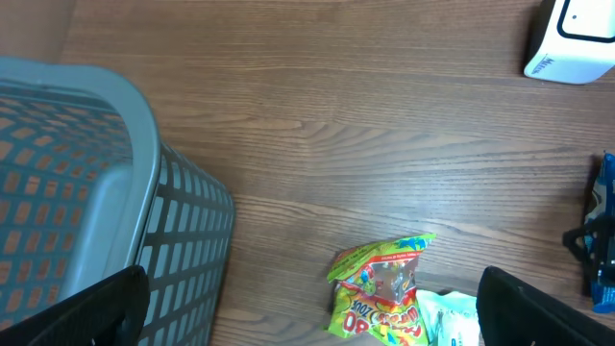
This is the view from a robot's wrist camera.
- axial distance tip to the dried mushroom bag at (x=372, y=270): 22.2 cm
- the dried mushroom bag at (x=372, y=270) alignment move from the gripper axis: 7.9 cm right, then 20.4 cm down
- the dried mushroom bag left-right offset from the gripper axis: 7.9 cm right
